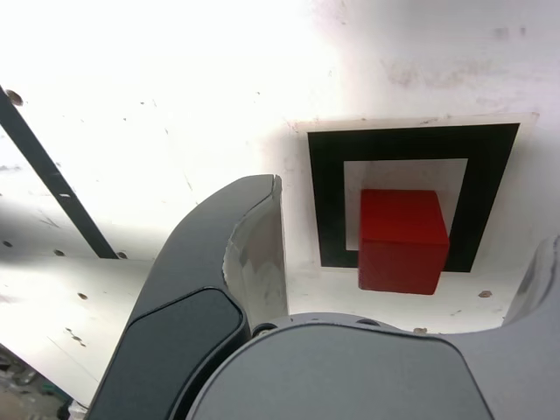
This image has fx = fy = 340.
**Question:** Let me know whether the point at column 67, row 265 is farther from the camera than 15 cm. Return a boolean.
**Answer:** true

**Question:** How much distance separates the camera from the point at column 409, row 143? [centimetres] Reply in plain English.
**Answer:** In camera coordinates, the point at column 409, row 143 has a depth of 17 cm.

**Question:** Report the point-to-point distance between the point at column 194, row 65 and the point at column 185, row 356. [centimetres] Reply in plain English.
**Answer:** The segment joining the point at column 194, row 65 and the point at column 185, row 356 has a length of 14 cm.

